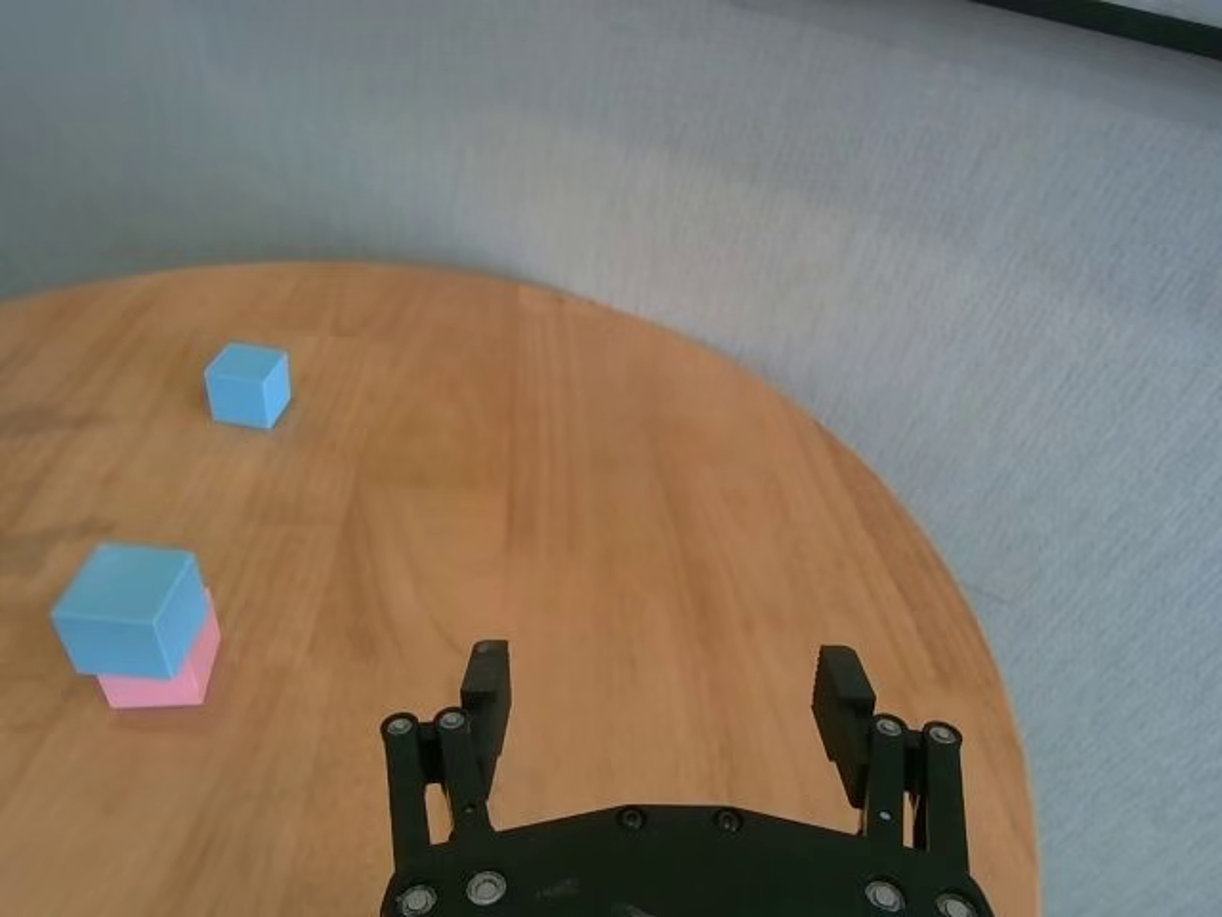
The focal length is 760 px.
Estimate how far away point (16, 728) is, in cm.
25.3
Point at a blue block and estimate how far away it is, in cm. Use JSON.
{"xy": [128, 616], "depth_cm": 22.5}
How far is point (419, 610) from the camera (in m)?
0.32
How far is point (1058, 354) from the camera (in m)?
0.46
